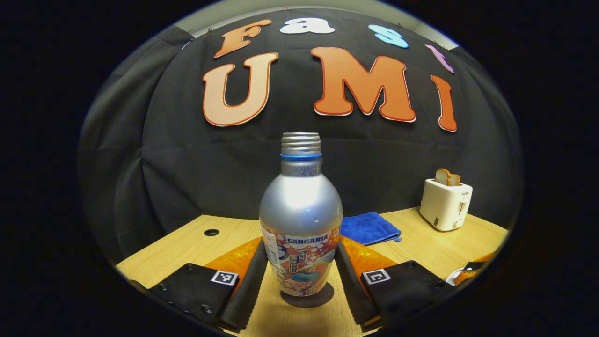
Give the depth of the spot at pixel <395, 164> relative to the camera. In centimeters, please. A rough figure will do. Looks like 44cm.
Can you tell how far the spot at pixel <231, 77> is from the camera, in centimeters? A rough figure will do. Depth: 39cm.
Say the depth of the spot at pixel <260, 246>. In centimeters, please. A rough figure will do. Somewhere near 11cm.
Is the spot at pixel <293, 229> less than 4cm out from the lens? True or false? false
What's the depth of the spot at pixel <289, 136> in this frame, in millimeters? 94mm, roughly.
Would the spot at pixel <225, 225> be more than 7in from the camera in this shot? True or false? true
